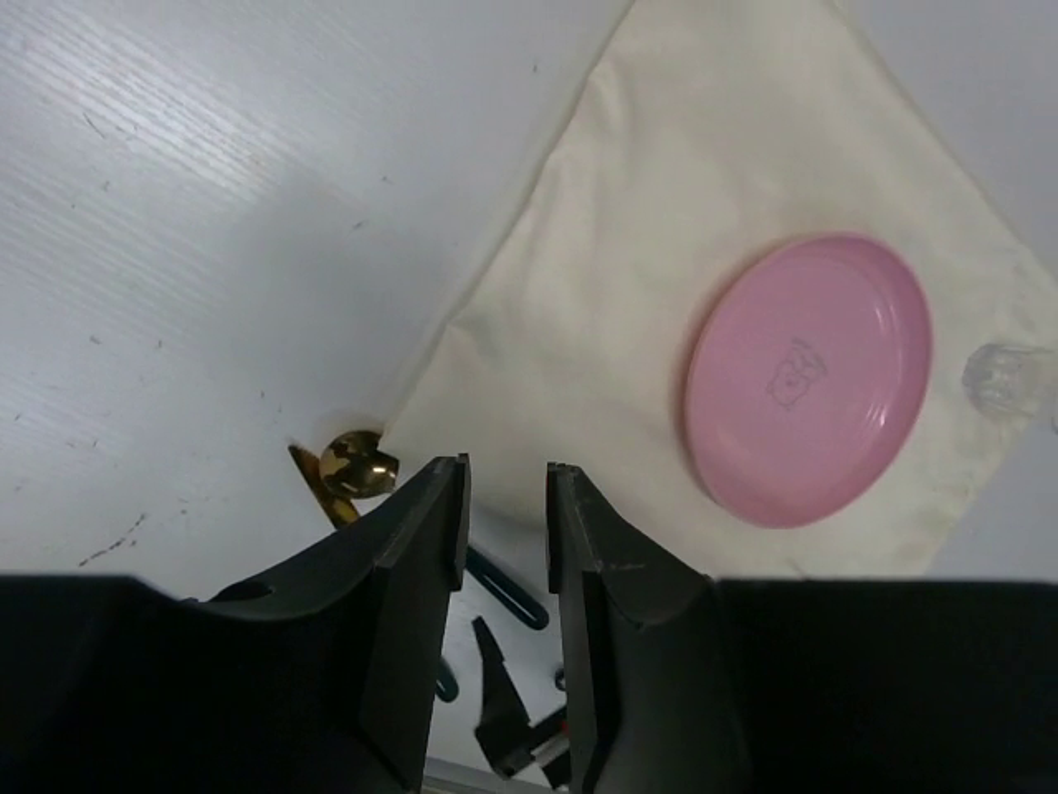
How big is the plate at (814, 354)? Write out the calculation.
Real span ≈ 20.1 cm
Edges: (739, 516), (875, 242)
Span in the image = √((875 − 739)² + (516 − 242)²) = 306 px
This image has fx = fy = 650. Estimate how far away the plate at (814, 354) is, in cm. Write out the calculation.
Distance = focal length × real span ÷ span in the image = 650 × 20.1 ÷ 306 = 42.7 cm
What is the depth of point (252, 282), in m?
0.31
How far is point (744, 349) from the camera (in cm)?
41.8
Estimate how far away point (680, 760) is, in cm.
4.6
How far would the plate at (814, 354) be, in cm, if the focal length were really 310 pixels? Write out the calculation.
Distance = focal length × real span ÷ span in the image = 310 × 20.1 ÷ 306 = 20.4 cm
